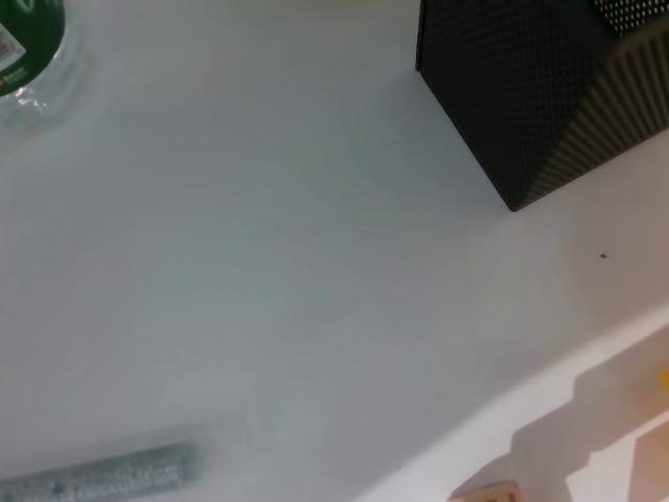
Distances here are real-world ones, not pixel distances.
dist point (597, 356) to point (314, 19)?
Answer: 0.166 m
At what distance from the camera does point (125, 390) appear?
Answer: 0.221 m
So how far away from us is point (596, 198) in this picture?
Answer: 0.230 m
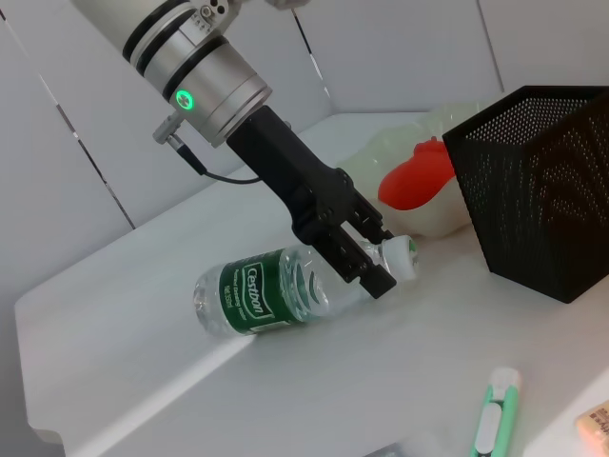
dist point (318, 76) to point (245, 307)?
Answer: 0.660 m
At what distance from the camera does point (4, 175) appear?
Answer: 0.823 m
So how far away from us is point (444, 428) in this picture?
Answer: 0.308 m
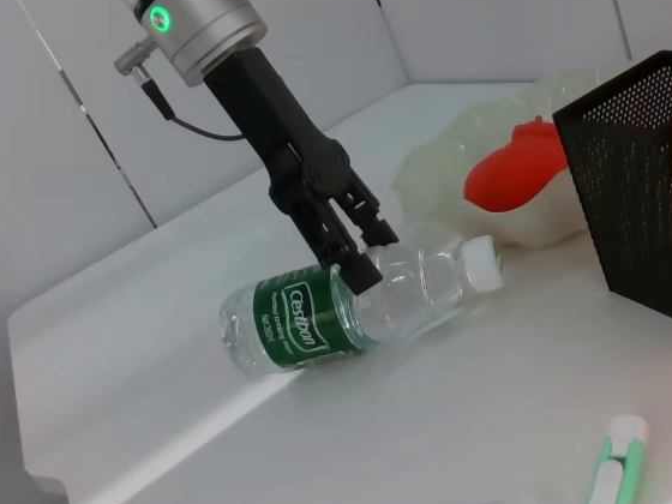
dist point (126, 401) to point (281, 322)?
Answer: 0.174 m
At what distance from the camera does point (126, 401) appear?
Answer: 0.538 m
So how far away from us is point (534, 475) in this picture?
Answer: 0.313 m
